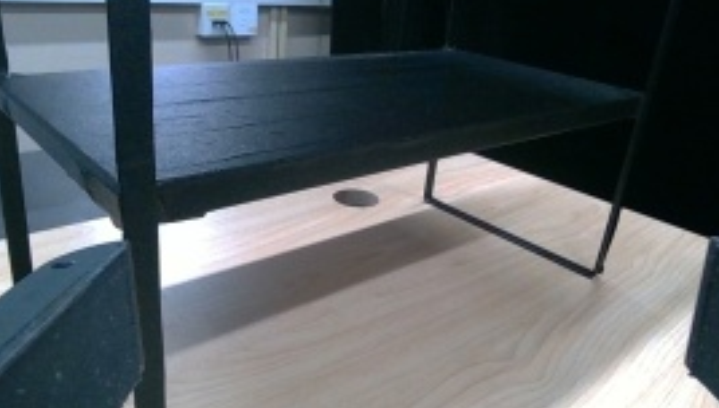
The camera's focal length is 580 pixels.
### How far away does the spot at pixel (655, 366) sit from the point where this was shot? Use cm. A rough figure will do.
42

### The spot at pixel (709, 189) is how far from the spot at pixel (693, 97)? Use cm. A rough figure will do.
18

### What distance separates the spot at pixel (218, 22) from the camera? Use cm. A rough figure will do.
166

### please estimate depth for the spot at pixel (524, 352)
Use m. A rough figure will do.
0.42

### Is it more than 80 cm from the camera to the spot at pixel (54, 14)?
yes

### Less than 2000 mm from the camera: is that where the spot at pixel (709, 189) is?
yes

